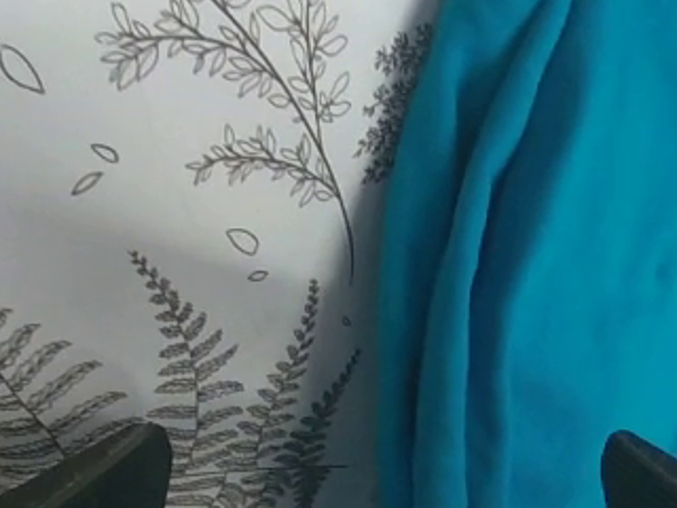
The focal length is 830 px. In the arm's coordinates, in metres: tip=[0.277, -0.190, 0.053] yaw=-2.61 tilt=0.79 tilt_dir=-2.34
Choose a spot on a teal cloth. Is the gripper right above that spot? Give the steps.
Teal cloth: pixel (652, 83)
Spot straight below the gripper: (253, 349)
Offset right in the image ≈ 0.104 m
Offset up in the image ≈ 0.033 m
Image right, in the arm's axes = (cos(yaw), sin(yaw)) = (cos(-2.61), sin(-2.61)) = (-0.862, -0.507)
Image up, in the arm's axes = (-sin(yaw), cos(yaw)) = (0.507, -0.862)
Move = offset right · image right + offset up · image up = 0.104 · (-0.862, -0.507) + 0.033 · (0.507, -0.862) = (-0.073, -0.081) m
Goal = tip + move = (0.277, -0.190) + (-0.073, -0.081) = (0.204, -0.271) m
Distance to move = √((-0.073)² + (-0.081)²) = 0.109 m
Lined up (within 0.02 m)? 0.109 ≥ 0.02, so no
